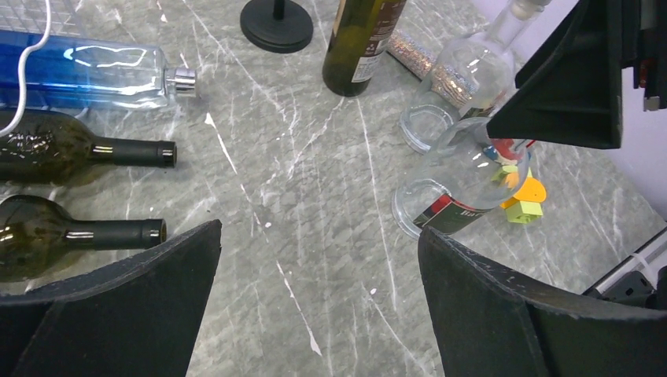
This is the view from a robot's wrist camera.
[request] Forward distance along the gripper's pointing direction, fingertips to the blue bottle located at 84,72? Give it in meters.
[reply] 0.238 m
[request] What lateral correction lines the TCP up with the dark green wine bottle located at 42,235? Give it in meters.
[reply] left 0.237 m
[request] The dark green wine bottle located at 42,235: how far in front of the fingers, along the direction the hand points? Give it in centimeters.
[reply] 6.5 cm
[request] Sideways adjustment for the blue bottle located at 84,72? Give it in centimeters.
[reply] left 25.9 cm
